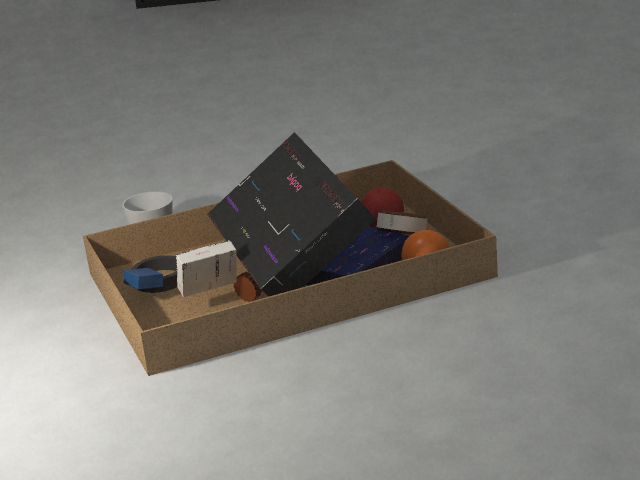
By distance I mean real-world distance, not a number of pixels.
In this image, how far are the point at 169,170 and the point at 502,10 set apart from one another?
1277mm

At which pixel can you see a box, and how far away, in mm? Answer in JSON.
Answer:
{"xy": [206, 268], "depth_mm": 2056}

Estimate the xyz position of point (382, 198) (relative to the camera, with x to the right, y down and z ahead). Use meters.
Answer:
(0.111, -0.074, 2.271)

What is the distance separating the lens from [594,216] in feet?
7.509

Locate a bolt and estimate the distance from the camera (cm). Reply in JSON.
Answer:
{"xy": [246, 287], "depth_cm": 210.1}

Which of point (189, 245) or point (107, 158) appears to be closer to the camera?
point (189, 245)

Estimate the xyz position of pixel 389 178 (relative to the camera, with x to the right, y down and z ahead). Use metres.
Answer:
(0.132, -0.117, 2.432)

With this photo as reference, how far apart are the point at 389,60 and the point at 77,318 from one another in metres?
1.375

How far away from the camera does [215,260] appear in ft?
6.739

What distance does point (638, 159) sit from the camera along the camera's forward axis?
2503mm

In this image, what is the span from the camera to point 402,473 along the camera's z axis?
1.650 metres

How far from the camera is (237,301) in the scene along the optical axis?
2119 mm

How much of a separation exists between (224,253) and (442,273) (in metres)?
0.353

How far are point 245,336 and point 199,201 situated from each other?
608mm

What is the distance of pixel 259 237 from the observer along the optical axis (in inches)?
82.17

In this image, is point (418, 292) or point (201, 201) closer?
point (418, 292)

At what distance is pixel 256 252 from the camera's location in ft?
6.784

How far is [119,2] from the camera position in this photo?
4.038m

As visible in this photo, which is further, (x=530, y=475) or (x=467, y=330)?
(x=467, y=330)
